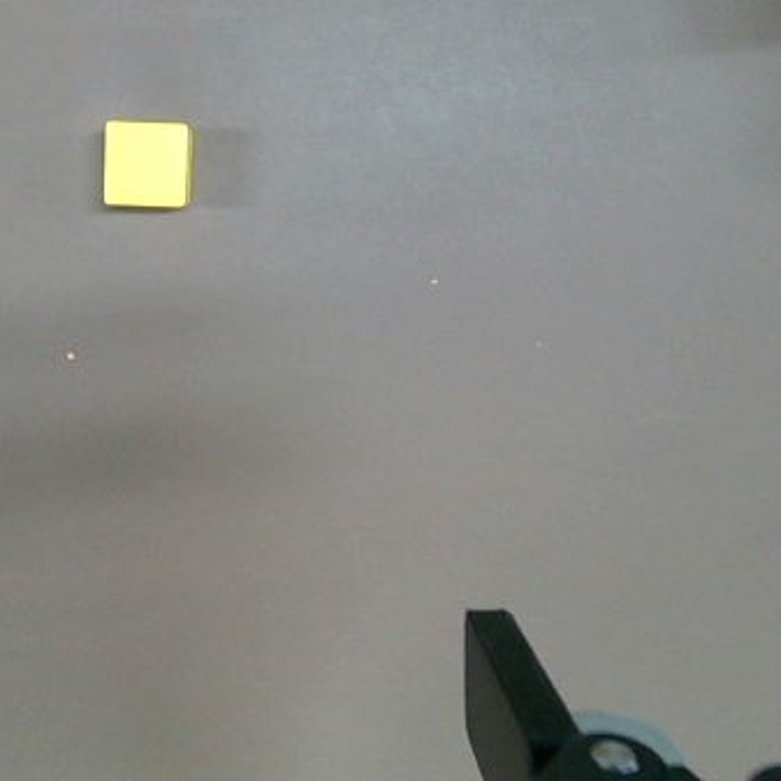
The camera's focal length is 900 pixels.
Q1. Find the left/right offset of the yellow block relative to the tips of the gripper.
A1. left: 53 millimeters

Q2. Going by the picture from the wrist, should the gripper shift up or shift down to point at the yellow block?
A2. up

